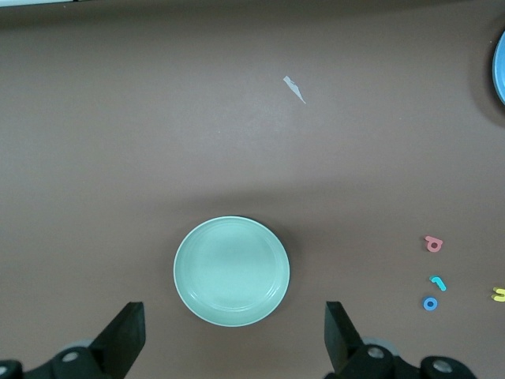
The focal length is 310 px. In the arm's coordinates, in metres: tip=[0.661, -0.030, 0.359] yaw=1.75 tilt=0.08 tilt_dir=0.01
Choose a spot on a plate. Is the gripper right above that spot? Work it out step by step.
Plate: pixel (232, 264)
Spot straight below the gripper: (251, 194)
Error right in the image ≈ -0.037 m
Error up in the image ≈ -0.122 m
Image right, in the arm's axes = (cos(yaw), sin(yaw)) = (cos(1.75), sin(1.75)) = (-0.178, 0.984)
Image up, in the arm's axes = (-sin(yaw), cos(yaw)) = (-0.984, -0.178)
Move = error right × image right + error up × image up = -0.037 × (-0.178, 0.984) + (-0.122) × (-0.984, -0.178) = (0.127, -0.015) m
Target = tip + move = (0.661, -0.030) + (0.127, -0.015) = (0.788, -0.045) m
Length of the move = √(0.127² + (-0.015)²) = 0.128 m
Lined up (within 0.02 m)? 0.128 ≥ 0.02, so no
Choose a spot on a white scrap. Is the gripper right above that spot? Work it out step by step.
White scrap: pixel (286, 79)
Spot straight below the gripper: (251, 194)
Error right in the image ≈ 0.063 m
Error up in the image ≈ 0.190 m
Image right, in the arm's axes = (cos(yaw), sin(yaw)) = (cos(1.75), sin(1.75)) = (-0.178, 0.984)
Image up, in the arm's axes = (-sin(yaw), cos(yaw)) = (-0.984, -0.178)
Move = error right × image right + error up × image up = 0.063 × (-0.178, 0.984) + 0.190 × (-0.984, -0.178) = (-0.198, 0.028) m
Target = tip + move = (0.661, -0.030) + (-0.198, 0.028) = (0.463, -0.002) m
Length of the move = √((-0.198)² + 0.028²) = 0.200 m
Lined up (within 0.02 m)? 0.200 ≥ 0.02, so no
